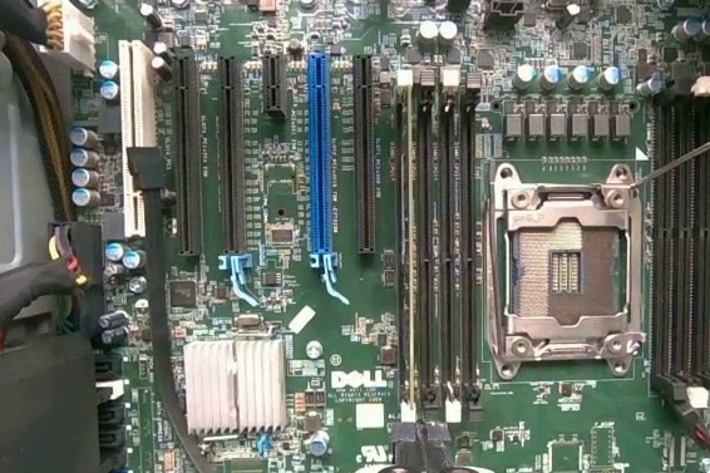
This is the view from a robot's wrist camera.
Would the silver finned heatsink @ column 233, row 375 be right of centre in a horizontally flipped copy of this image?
yes

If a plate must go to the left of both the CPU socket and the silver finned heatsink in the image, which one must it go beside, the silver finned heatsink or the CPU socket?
the silver finned heatsink

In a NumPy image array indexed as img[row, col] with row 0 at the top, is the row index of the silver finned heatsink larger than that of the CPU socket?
yes

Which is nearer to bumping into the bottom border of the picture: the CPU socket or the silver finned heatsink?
the silver finned heatsink

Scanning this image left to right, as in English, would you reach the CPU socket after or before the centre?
after

